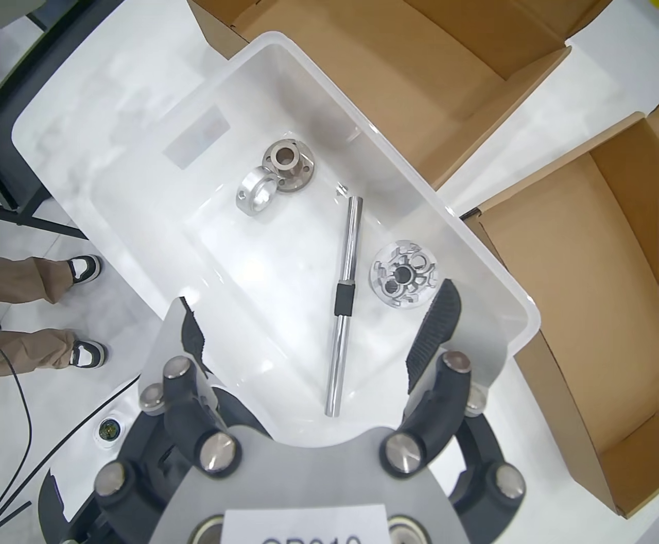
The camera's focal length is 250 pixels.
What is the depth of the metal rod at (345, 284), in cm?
24.4
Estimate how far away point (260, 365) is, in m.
0.245
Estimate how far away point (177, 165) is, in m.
0.206
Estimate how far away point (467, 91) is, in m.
0.260
